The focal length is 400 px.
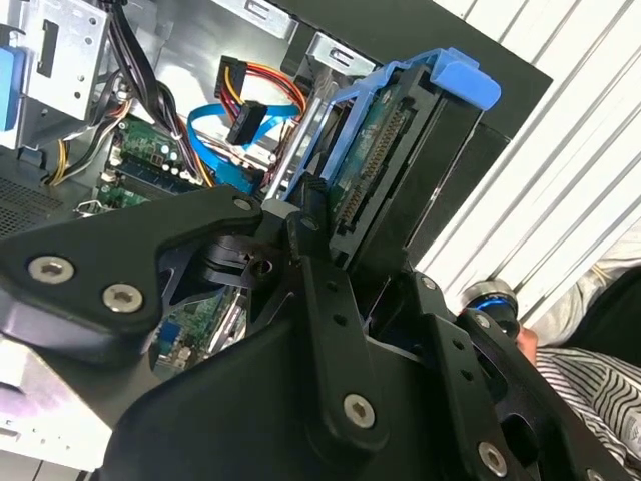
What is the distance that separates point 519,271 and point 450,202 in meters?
0.294

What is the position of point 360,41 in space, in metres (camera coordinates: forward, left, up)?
(0.195, -0.020, 0.097)

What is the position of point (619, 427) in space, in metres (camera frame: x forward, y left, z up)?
(0.647, -0.495, -0.311)

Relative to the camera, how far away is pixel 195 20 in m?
0.342

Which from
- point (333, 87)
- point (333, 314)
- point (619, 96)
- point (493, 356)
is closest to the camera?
point (333, 314)

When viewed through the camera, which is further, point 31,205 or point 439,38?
point 31,205

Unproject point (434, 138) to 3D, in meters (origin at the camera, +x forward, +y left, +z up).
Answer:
(0.110, -0.032, 0.028)

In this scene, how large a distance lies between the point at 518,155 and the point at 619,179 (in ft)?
0.381

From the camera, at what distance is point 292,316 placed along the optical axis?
8.7 cm

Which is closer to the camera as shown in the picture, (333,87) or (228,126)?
(333,87)

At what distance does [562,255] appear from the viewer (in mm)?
462

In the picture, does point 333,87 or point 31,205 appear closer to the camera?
point 333,87

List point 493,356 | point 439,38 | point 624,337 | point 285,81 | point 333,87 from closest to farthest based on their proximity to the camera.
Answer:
1. point 493,356
2. point 439,38
3. point 333,87
4. point 285,81
5. point 624,337

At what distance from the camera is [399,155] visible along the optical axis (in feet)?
0.368

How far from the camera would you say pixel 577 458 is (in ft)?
0.259

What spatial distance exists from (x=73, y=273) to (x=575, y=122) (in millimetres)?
452

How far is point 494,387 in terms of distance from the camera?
0.343 feet

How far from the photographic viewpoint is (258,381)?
0.069 m

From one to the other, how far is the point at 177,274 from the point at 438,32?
0.568 ft

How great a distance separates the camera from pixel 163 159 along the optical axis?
0.380 m

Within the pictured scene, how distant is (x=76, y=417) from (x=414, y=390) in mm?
62

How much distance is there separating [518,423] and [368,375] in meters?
0.053

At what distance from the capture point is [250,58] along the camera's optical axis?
35.8 cm
